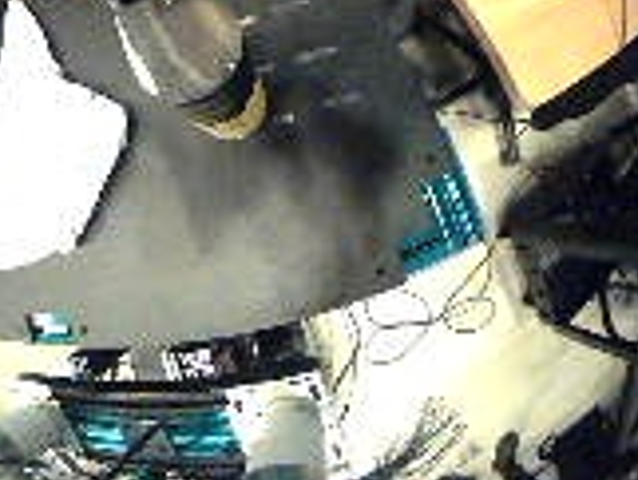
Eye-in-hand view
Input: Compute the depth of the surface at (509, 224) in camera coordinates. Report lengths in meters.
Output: approx. 1.37 m
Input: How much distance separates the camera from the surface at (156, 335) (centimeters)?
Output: approx. 34 cm
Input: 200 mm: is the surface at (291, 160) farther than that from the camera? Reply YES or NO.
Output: YES
